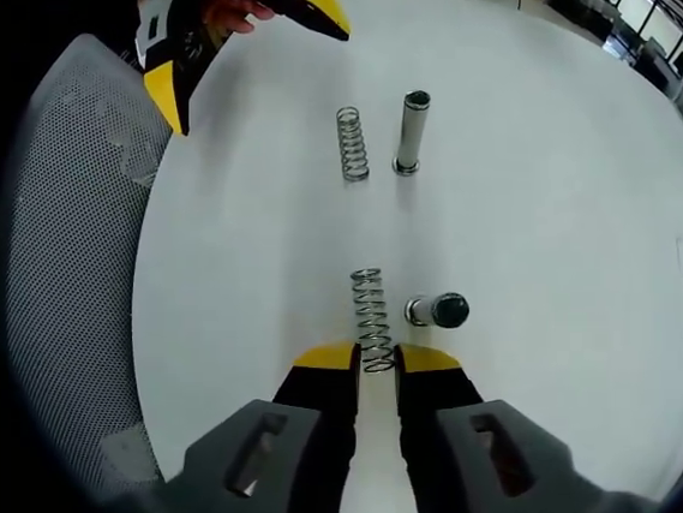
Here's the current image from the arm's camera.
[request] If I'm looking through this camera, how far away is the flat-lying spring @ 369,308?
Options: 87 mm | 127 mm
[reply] 127 mm
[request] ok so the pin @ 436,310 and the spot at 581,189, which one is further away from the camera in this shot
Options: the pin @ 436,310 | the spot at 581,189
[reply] the spot at 581,189
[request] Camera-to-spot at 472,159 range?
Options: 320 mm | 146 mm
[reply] 146 mm
